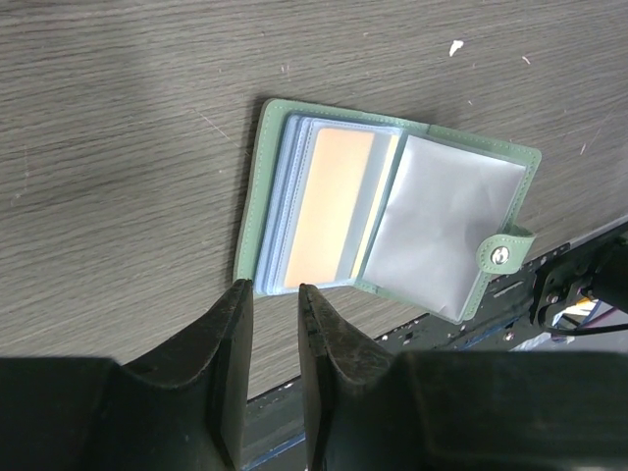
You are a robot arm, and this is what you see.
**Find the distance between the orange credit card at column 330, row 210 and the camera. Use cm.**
21.9

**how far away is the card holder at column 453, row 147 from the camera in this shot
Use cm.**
22.4

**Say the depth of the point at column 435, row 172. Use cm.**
22.9

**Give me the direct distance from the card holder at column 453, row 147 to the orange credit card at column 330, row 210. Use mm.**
71

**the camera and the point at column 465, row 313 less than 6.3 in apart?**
No

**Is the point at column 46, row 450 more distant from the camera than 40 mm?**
No

